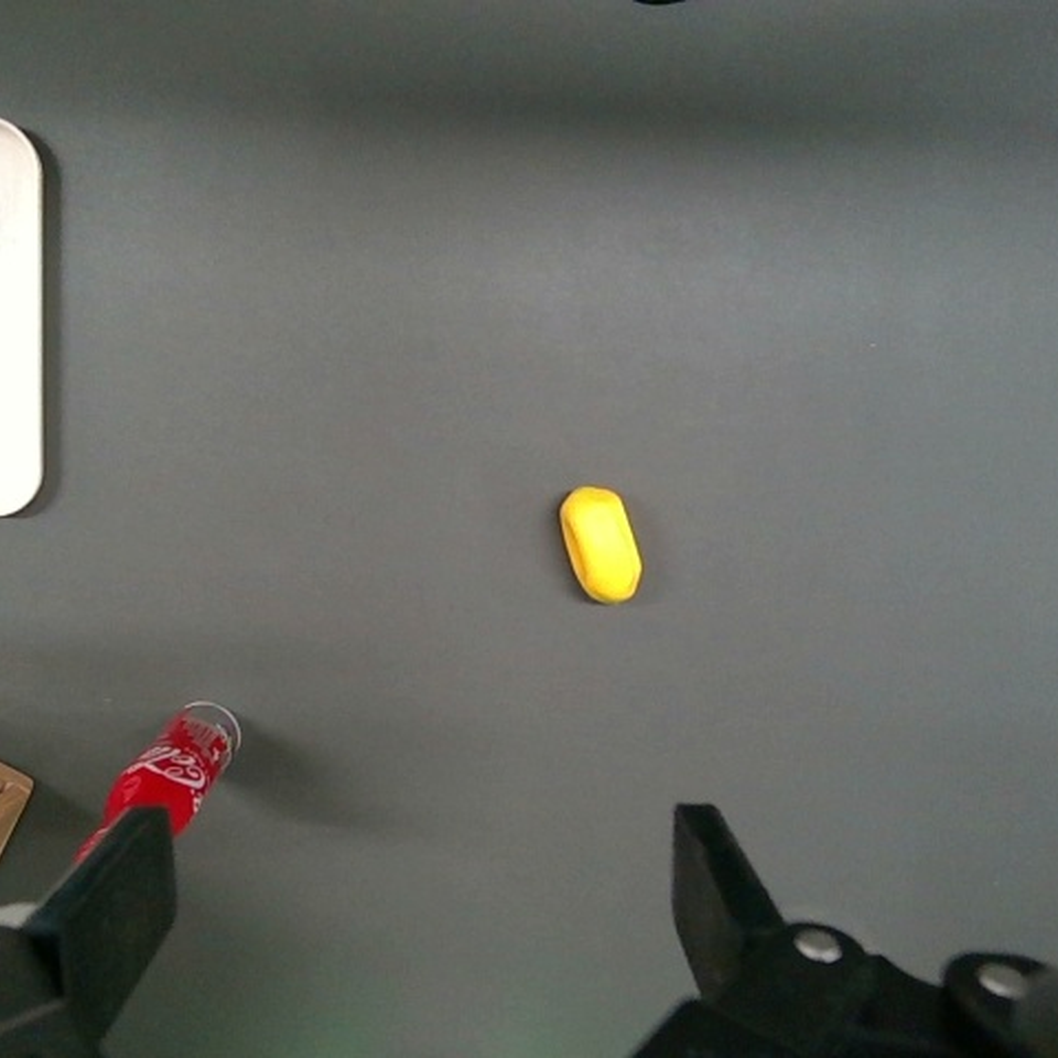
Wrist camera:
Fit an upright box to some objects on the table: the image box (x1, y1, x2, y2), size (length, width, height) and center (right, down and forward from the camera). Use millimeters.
- yellow object: [560, 487, 641, 604], [80, 45, 46], [48, 9, 591] mm

